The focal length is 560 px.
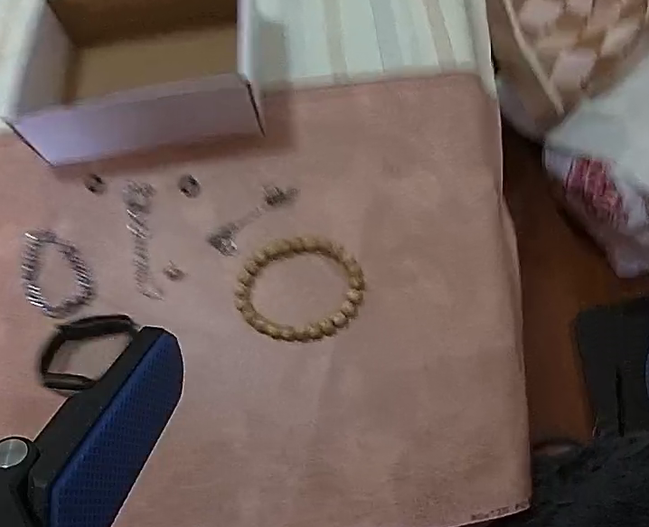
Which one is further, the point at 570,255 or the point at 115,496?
the point at 570,255

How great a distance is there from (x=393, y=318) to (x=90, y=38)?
0.340 meters

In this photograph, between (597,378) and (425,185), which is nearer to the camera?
(425,185)

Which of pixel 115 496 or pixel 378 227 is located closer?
pixel 115 496

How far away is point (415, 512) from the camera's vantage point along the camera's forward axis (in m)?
0.318

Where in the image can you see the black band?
(79, 355)

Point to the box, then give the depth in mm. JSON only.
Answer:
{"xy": [145, 123], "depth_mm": 366}

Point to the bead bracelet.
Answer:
(300, 292)

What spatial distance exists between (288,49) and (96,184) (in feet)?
0.602

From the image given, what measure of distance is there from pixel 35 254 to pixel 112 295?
0.249ft

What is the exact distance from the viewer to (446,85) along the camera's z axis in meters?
0.400

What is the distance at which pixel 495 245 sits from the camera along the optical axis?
0.364 metres

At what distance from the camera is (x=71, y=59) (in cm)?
42.6

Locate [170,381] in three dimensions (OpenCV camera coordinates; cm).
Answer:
(-3.2, 2.5, 11.2)

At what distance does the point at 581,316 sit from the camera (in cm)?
76.1

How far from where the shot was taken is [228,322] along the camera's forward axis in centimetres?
36.0

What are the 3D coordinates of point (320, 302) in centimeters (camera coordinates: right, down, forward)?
(-0.3, 2.5, 36.0)

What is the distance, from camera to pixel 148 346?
10.6cm

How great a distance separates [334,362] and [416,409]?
58 millimetres

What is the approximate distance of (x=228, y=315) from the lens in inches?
14.21
